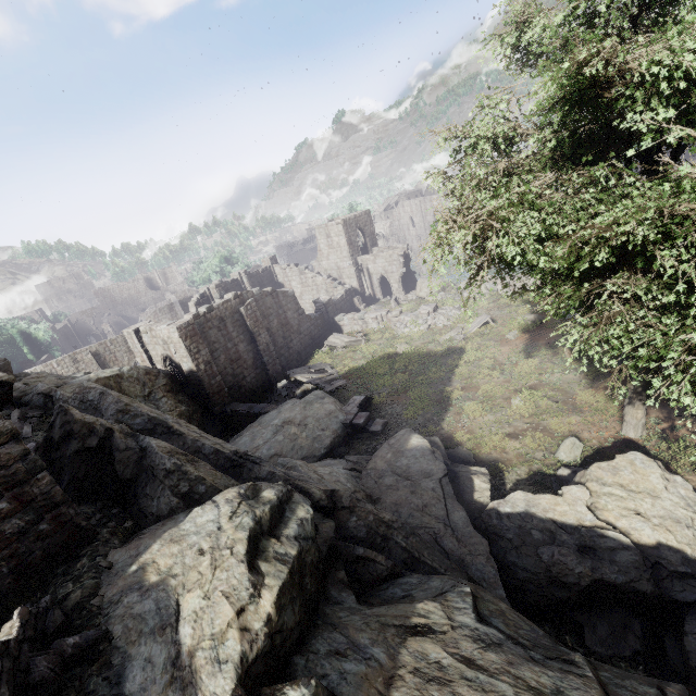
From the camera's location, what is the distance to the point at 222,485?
7.41 m

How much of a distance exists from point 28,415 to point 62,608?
10677mm

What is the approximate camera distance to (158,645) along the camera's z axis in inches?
159

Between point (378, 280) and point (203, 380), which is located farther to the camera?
point (378, 280)

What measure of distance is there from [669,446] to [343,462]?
10.9 metres

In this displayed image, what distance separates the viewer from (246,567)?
472cm

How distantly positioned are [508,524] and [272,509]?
6.24 meters

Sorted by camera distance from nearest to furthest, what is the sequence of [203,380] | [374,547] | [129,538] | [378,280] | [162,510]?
[129,538], [162,510], [374,547], [203,380], [378,280]

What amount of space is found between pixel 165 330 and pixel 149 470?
1526cm

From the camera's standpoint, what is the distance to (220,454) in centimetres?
935

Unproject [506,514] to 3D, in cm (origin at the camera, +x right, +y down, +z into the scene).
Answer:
(402, 424, 884)

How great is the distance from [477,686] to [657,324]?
21.7ft

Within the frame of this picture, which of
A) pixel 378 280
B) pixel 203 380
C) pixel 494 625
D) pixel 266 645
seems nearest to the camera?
pixel 266 645

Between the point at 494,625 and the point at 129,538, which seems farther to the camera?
the point at 129,538

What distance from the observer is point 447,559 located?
772cm

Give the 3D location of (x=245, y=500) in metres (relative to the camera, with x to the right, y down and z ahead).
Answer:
(-1.78, 2.64, 6.02)

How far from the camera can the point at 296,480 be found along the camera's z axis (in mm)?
8125

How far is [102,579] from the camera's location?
205 inches

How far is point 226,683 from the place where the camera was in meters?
3.53

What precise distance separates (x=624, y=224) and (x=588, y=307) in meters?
3.23

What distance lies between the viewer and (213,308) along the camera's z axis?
22.5 m

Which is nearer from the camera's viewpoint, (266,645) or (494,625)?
(266,645)

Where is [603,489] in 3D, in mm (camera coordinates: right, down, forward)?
(6034, 3358, 8234)
